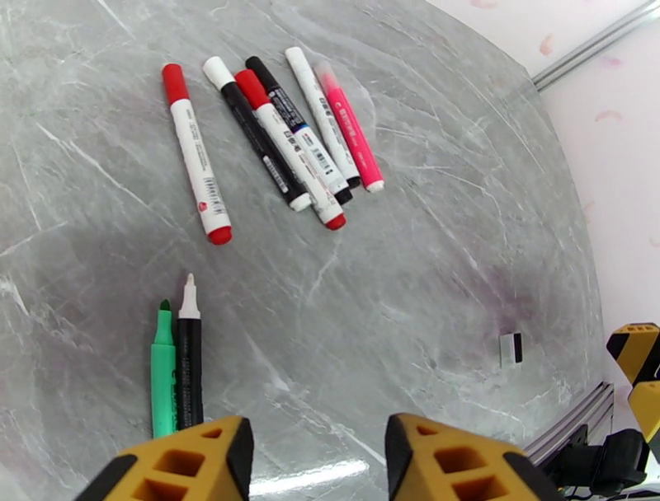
> How far is the surface at (261,305) away from the green pen at (163,376)?
Best guess: 77 mm.
> Find a black pen. Give the pixel, then the depth in mm.
(189,355), 175 mm
